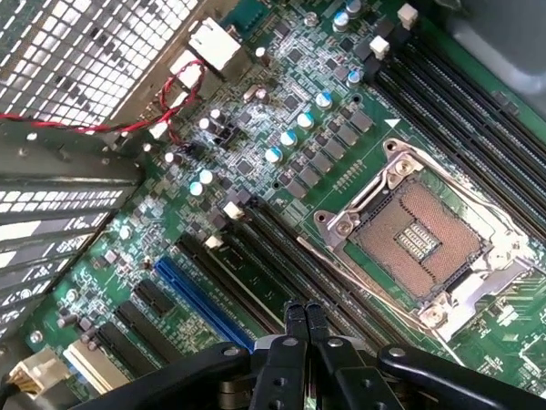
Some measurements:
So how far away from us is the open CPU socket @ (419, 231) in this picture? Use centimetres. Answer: around 19.8 centimetres
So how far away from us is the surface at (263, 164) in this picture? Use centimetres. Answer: around 21.3 centimetres
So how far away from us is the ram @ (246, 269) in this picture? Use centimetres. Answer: around 20.9 centimetres
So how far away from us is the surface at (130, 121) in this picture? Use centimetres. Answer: around 20.3 centimetres
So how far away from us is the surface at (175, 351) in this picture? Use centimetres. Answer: around 22.6 centimetres
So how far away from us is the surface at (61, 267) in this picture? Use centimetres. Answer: around 22.9 centimetres
